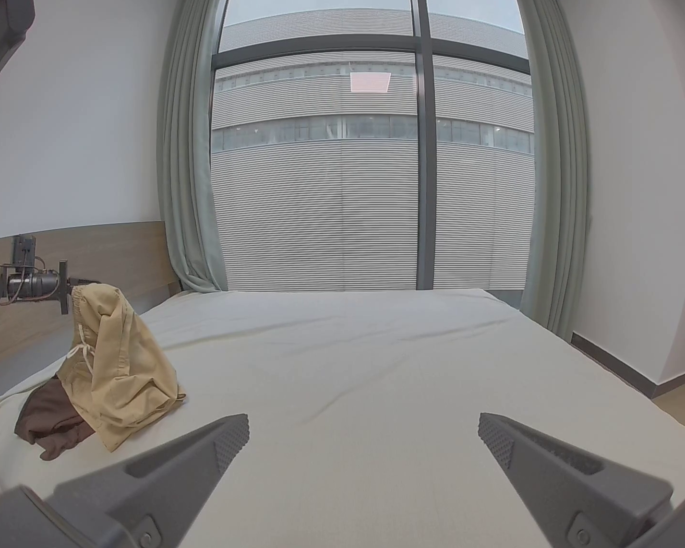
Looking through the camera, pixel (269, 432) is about 0.43 meters away.
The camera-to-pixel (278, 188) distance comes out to 1.53 meters.
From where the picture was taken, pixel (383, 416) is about 0.47 meters away.
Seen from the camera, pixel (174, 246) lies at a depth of 1.41 meters.
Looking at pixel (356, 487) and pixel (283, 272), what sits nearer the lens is pixel (356, 487).
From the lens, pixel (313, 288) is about 1.63 meters away.
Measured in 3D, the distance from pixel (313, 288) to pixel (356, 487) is 1.36 meters.
